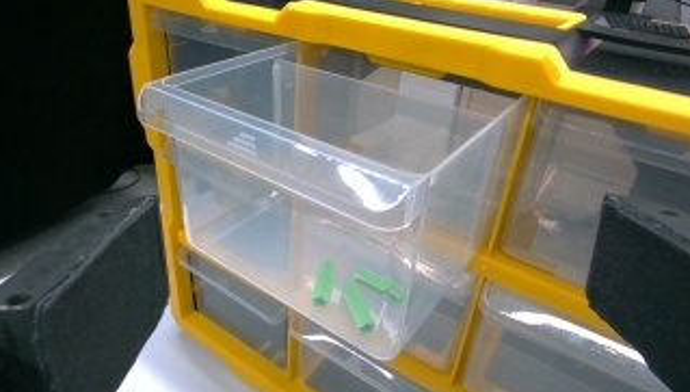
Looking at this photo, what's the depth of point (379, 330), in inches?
6.7 in.
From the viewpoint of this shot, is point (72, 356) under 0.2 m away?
Yes.
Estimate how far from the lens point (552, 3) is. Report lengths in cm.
177.8 cm.
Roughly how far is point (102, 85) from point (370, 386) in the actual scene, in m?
1.340 m.
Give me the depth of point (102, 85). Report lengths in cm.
135.9 cm.
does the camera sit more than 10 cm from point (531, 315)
Yes.
